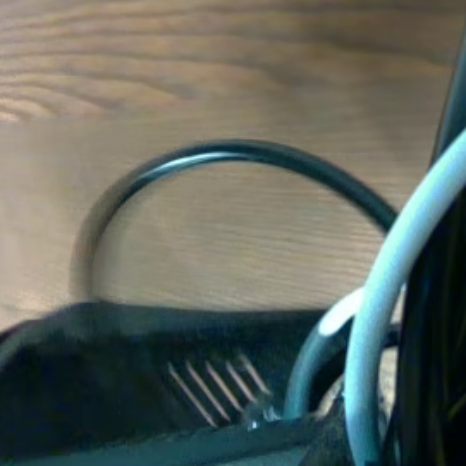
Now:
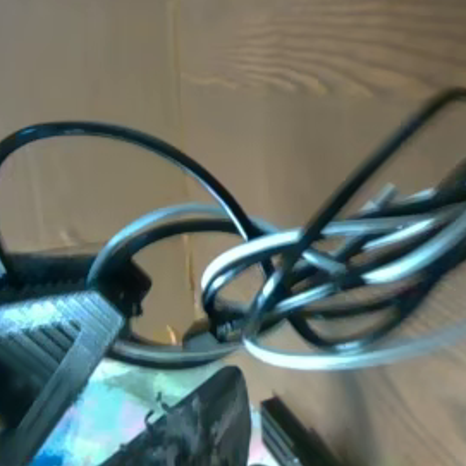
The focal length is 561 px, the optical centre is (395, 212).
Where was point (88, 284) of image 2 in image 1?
moved
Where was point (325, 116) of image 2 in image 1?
[61, 143]
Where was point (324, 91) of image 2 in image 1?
[52, 116]
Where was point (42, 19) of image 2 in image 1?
out of view
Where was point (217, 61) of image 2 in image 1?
out of view
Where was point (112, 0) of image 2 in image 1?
out of view
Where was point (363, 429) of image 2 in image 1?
out of view
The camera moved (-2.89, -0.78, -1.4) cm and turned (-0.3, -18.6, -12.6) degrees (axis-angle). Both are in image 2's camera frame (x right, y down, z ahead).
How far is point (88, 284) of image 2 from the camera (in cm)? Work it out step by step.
Match in image 1: it moved, so can't triangulate
Estimated depth ≈ 16.6 cm
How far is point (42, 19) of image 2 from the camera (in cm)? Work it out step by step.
Match in image 1: out of view, so can't triangulate
Estimated depth ≈ 78.1 cm
